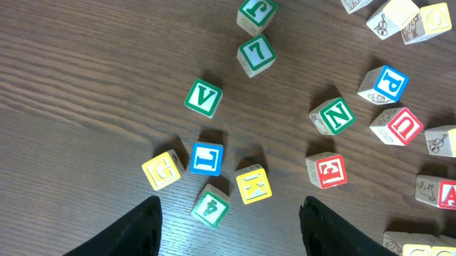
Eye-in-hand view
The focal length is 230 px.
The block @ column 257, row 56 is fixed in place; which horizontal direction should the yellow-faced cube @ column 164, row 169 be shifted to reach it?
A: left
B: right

B

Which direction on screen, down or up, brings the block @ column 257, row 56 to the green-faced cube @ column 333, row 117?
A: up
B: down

B

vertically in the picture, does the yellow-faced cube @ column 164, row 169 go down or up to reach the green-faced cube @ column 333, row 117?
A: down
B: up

B

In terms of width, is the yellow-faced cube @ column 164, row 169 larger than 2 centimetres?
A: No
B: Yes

B

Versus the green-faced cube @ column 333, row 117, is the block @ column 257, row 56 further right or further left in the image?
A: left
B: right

A

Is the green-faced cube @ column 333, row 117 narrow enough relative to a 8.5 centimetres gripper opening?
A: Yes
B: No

A

